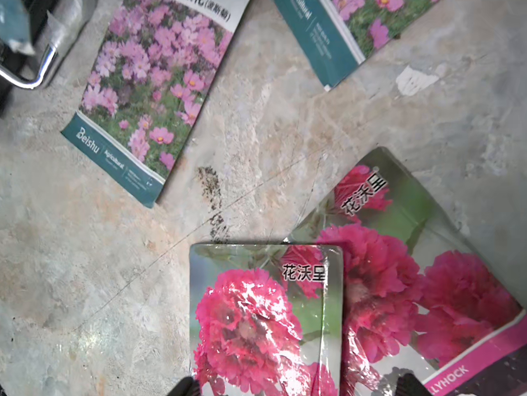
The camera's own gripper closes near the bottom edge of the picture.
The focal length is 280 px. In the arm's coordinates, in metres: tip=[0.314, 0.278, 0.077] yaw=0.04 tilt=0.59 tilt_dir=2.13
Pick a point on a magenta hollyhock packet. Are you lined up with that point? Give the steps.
Magenta hollyhock packet: pixel (265, 292)
Spot straight below the gripper: (329, 332)
Gap right in the image: about -0.039 m
Gap up in the image: about 0.019 m
Image right, in the arm's axes = (cos(yaw), sin(yaw)) = (cos(0.04), sin(0.04)) = (0.999, 0.040)
Image up, in the arm's axes = (-sin(yaw), cos(yaw)) = (-0.040, 0.999)
Move = gap right * image right + gap up * image up = -0.039 * (0.999, 0.040) + 0.019 * (-0.040, 0.999) = (-0.040, 0.017) m
New position = tip + move = (0.314, 0.278) + (-0.040, 0.017) = (0.274, 0.295) m
Length of the move = sqrt((-0.040)^2 + 0.017^2) = 0.043 m
Lined up (within 0.02 m)? 0.043 >= 0.02, so no
